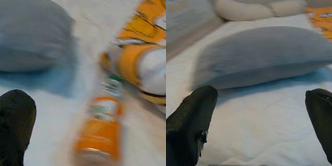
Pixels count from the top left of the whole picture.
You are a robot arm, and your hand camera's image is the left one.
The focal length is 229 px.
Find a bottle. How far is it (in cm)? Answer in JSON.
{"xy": [100, 131], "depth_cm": 27.0}
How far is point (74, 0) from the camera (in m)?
0.849
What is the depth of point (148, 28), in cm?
61.4
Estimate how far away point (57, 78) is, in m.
0.435
